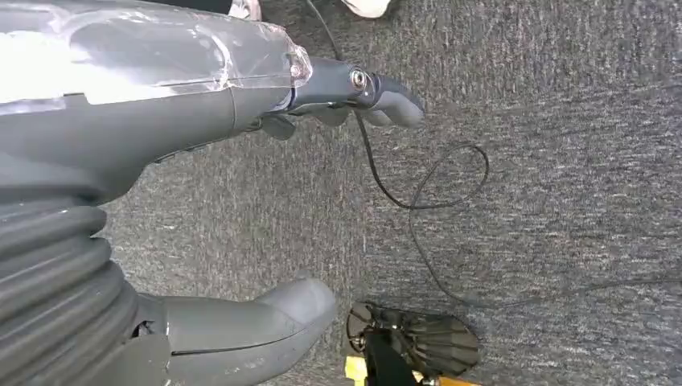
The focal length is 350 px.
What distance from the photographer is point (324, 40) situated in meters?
0.534

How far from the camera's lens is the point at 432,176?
1.529 feet

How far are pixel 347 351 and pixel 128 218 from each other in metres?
0.529

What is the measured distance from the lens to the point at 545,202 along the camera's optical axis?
16.24 inches

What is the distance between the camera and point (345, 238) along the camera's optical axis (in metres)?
0.515

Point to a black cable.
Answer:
[435,185]

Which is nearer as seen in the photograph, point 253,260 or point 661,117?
point 661,117

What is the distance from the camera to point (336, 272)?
20.46 inches

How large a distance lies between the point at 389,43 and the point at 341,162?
18.4 cm

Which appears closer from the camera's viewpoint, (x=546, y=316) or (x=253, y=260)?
(x=546, y=316)

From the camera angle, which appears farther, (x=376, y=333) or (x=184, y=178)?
(x=184, y=178)

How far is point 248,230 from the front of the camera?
0.585 metres

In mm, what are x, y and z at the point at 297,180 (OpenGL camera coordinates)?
(-79, 23, -548)

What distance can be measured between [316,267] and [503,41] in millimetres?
406

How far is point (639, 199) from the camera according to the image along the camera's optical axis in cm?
37.6

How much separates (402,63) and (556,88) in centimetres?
19.8

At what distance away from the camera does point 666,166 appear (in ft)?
1.205

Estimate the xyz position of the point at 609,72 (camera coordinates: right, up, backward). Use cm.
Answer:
(30.0, 14.0, -38.9)
